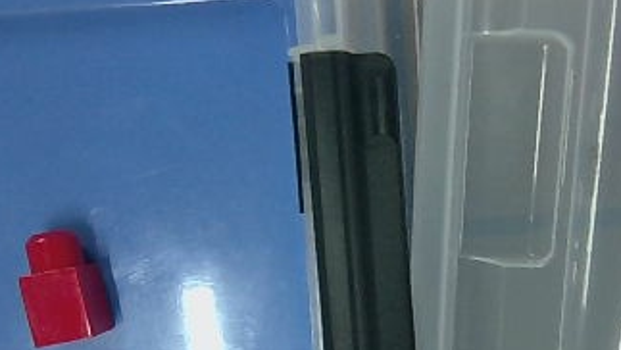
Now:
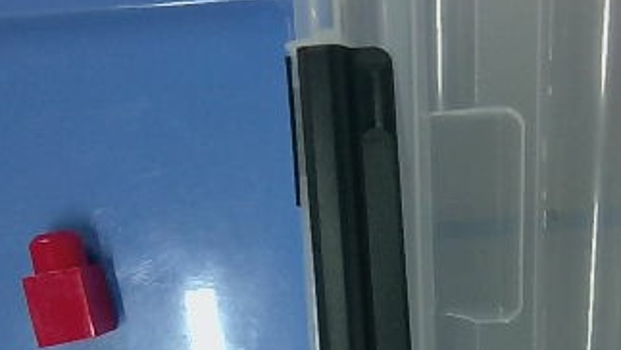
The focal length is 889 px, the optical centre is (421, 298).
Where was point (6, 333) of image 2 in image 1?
[3, 333]
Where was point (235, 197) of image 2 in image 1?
[233, 197]
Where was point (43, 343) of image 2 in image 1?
[39, 343]
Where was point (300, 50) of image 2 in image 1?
[303, 57]
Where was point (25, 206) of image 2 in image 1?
[22, 206]
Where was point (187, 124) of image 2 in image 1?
[185, 123]
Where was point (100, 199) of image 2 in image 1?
[98, 198]
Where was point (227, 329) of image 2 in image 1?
[225, 330]
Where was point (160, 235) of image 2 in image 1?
[158, 235]
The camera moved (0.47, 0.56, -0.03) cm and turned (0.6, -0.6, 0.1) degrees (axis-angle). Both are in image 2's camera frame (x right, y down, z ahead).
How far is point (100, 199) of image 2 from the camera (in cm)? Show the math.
Match in image 1: (98, 198)
Lens distortion: small
Without the rotation = (98, 198) rotated by (-0.6, 0.6, -0.1) degrees = (109, 208)
Disparity in x = 109 - 100 = 9 px, too small to triangulate
Estimated depth: about 47.0 cm
